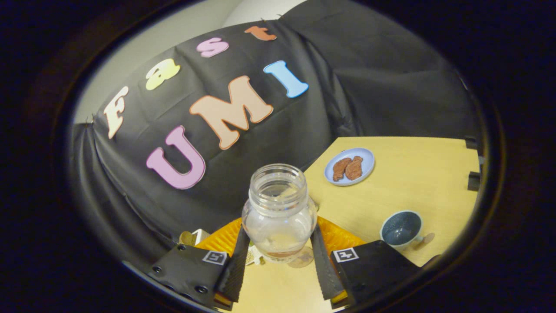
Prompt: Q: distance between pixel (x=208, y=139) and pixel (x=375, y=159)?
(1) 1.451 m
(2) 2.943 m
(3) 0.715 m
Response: (3) 0.715 m

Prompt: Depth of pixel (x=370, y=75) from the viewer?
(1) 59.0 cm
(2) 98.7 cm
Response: (1) 59.0 cm

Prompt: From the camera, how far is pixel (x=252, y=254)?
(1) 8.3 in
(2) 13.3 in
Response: (2) 13.3 in

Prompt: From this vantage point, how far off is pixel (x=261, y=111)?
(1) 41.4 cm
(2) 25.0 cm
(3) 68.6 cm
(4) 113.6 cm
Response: (3) 68.6 cm

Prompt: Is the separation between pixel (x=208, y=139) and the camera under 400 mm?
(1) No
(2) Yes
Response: (1) No

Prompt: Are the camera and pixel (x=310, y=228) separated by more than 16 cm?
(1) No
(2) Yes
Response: (1) No

